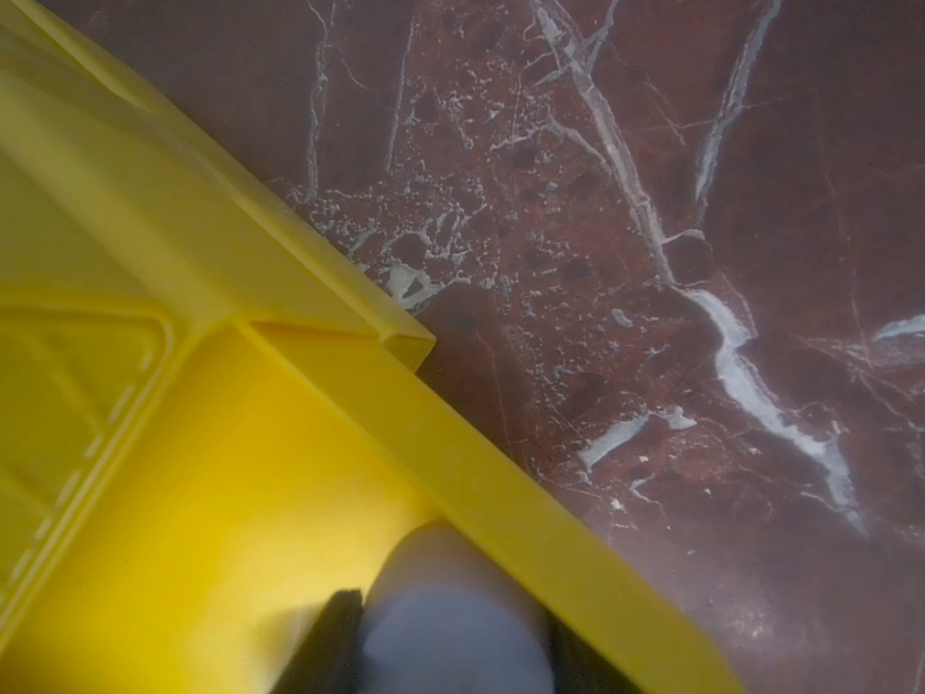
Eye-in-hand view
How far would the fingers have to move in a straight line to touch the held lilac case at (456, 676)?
19 millimeters

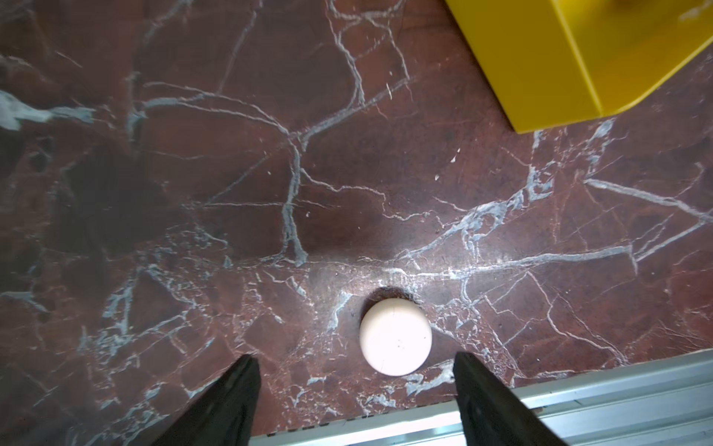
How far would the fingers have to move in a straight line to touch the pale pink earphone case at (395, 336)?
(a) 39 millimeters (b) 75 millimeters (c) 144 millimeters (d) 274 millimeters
b

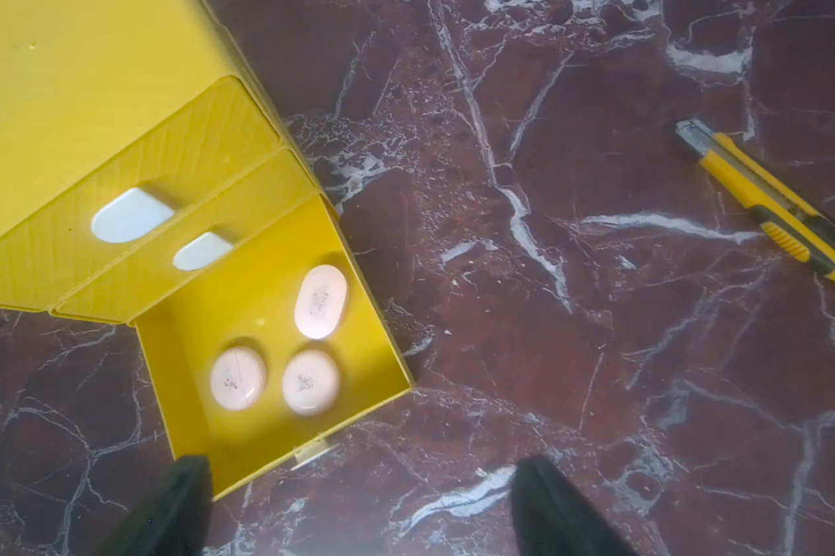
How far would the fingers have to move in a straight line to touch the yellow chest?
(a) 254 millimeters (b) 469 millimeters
a

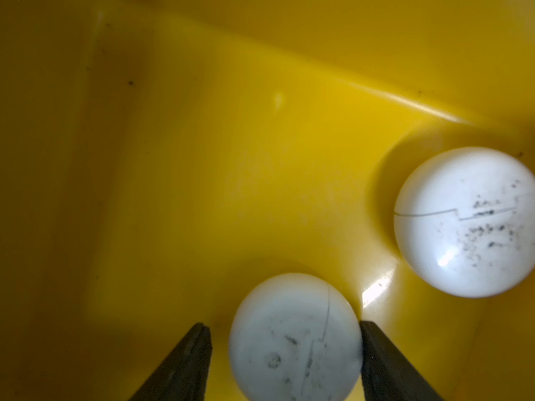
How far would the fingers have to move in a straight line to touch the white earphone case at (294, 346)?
18 millimeters

